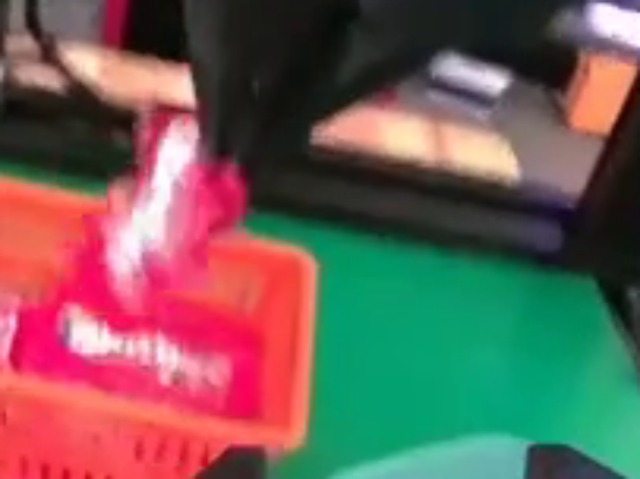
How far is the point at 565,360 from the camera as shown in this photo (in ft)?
1.609

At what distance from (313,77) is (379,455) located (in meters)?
0.175

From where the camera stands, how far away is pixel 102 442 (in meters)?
0.306

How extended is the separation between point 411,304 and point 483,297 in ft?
0.150

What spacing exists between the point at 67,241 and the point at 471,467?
17.5cm

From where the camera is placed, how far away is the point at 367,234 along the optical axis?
543 mm

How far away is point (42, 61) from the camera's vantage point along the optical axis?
57.0 centimetres

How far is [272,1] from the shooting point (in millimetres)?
252

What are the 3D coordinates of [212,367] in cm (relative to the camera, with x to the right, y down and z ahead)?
(-4.0, 4.7, 37.0)

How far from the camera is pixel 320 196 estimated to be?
0.538 metres

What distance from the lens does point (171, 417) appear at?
0.977 ft

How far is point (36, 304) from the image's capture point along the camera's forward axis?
0.369 metres

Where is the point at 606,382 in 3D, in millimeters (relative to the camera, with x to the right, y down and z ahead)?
(134, 68, 483)

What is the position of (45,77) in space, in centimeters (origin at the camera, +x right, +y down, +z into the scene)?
(-15.1, -8.9, 56.2)

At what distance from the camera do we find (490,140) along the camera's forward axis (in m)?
0.695
